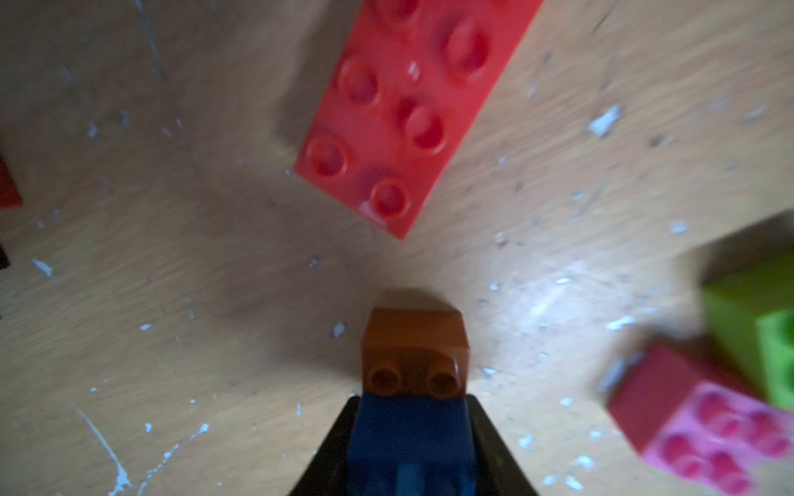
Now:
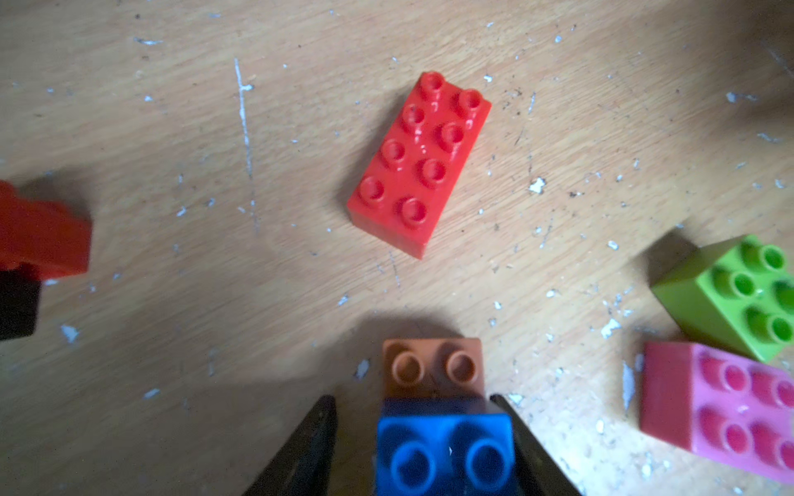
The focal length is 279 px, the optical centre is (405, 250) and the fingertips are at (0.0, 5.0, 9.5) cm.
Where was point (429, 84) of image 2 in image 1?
out of view
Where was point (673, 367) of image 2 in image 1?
[669, 386]
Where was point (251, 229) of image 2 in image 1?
[187, 164]
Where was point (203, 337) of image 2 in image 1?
[174, 284]
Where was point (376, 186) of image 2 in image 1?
[333, 154]
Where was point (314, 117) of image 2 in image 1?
out of view
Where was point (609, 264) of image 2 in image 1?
[659, 252]
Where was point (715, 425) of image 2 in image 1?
[679, 453]
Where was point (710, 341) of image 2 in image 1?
[731, 365]
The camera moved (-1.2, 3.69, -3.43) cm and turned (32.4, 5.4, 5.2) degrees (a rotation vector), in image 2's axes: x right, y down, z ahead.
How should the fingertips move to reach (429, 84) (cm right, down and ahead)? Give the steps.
In image 1: out of view, so can't triangulate
Estimated depth ~ 10.7 cm
Right of the camera ~ 0.9 cm
Down from the camera ~ -6.0 cm
From the fingertips = (right, down, depth) - fingertips = (0.9, -6.0, 10.7) - (0.0, 5.0, 9.5) = (0.9, -11.0, 1.2) cm
Between the fingers? no
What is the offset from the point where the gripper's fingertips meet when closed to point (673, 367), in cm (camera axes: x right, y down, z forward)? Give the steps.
In image 1: (669, 386)
Lens distortion: small
Without the rotation = (669, 386) rotated by (-32.4, -5.4, -5.2) degrees = (781, 611)
Disparity in y = 611 - 367 = 244 px
Pixels from centre = 611 - 250 = 361 px
Depth = (focal length * move down - pixels from centre * move ahead) / disparity = (279 * 3.69 - 361 * (-3.43)) / 244 = (1029.51 - (-1238.23)) / 244 = 2267.74 / 244 = 9.3 cm
Right of the camera ~ 9.0 cm
Down from the camera ~ 3.6 cm
From the fingertips = (right, down, depth) - fingertips = (9.0, 3.6, 9.3) - (0.0, 5.0, 9.5) = (9.0, -1.4, -0.2) cm
Between the fingers? no
